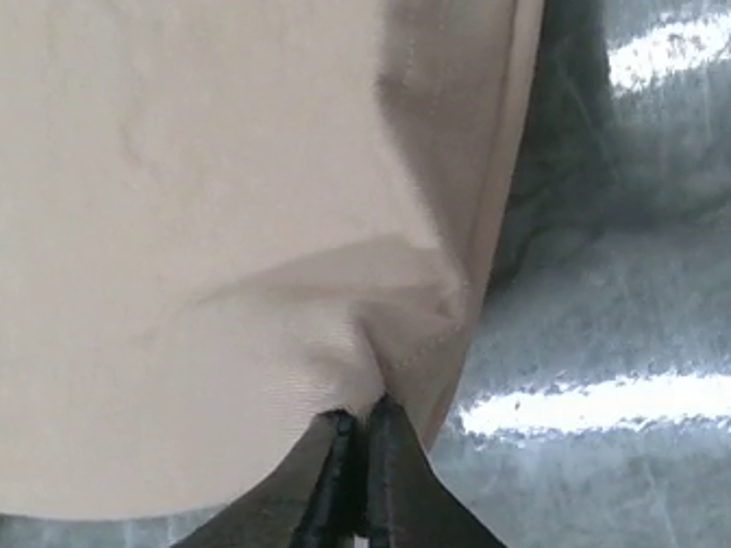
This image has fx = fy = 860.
More than 20 cm between the camera and the point at [70, 442]? (yes/no)
Answer:
yes
Which one is more distant from the lens: the point at [151, 231] or the point at [690, 114]?
Answer:
the point at [151, 231]
Less than 17 cm between the lens and the point at [484, 338]? (yes/no)
Answer:
no
How far is the point at [551, 151] from me, looking through this camera?
Answer:
20.8 cm
depth from camera for the point at [692, 253]
Answer:
19.0 cm
In this picture, how far from the camera is the point at [514, 414]?
Answer:
23.0 cm
How far would I have to move to get from the point at [514, 414] to the point at [484, 338] in a straight line?
Answer:
2.2 cm
